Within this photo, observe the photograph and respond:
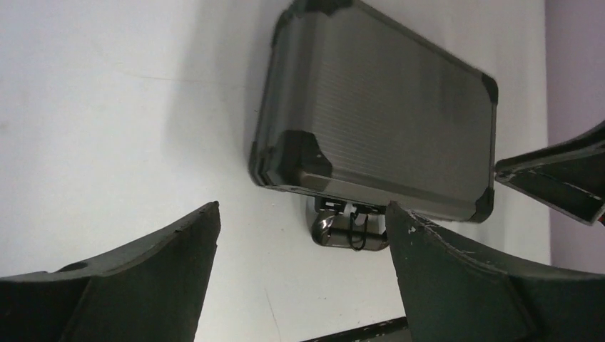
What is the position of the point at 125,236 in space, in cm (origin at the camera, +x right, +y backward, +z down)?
(-17.4, -29.5, 6.3)

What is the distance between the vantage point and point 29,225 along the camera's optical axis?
26.2 cm

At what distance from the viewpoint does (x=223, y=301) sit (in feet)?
1.11

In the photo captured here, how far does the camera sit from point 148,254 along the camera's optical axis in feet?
0.28

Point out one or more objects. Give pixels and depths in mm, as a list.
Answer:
- case (378, 127): 316 mm

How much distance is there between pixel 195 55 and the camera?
33.2 centimetres

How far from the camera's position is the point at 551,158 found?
27.2 cm

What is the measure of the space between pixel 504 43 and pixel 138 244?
2.507 feet

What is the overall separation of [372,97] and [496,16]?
0.50m

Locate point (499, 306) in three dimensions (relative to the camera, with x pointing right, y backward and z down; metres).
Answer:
(0.040, -0.062, 0.028)

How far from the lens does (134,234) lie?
0.30 m

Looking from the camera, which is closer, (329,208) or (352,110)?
(352,110)

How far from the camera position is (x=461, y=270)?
0.253 feet

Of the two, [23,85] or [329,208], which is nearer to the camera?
[23,85]

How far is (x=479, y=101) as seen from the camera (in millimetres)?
408

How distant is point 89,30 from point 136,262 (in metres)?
0.31

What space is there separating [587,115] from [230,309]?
838mm

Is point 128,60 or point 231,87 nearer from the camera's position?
point 128,60
